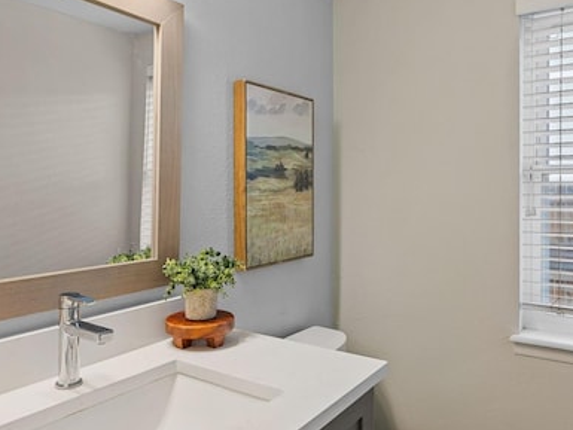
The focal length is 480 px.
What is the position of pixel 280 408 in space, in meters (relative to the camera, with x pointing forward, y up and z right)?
(0.95, -0.38, -0.01)

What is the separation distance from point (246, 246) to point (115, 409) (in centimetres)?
69

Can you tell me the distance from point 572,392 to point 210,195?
143cm

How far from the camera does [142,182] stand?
1296mm

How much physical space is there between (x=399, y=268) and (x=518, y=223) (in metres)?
0.51

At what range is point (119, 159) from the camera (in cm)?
126

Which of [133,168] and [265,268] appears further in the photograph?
[265,268]

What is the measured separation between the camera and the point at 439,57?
75.6 inches

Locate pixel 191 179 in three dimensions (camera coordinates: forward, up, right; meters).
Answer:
(1.47, 0.11, -0.29)

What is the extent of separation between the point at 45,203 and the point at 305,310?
3.92 feet

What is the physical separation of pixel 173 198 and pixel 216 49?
0.52 meters

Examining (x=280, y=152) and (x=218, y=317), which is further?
(x=280, y=152)

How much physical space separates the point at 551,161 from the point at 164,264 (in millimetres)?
1420

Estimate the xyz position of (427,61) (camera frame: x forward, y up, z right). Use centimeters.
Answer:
(195, 63, 58)

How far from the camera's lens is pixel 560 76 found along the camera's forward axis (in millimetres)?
1725

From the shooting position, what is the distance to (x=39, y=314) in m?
1.09

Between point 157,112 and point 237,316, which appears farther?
point 237,316

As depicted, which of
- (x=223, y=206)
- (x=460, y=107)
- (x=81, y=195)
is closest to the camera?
(x=81, y=195)

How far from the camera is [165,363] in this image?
3.88 feet

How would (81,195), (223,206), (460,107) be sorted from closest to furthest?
(81,195) < (223,206) < (460,107)

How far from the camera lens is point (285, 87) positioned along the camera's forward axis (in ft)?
6.11

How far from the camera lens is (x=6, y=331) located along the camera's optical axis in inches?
40.8

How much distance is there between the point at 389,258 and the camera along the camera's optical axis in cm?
208
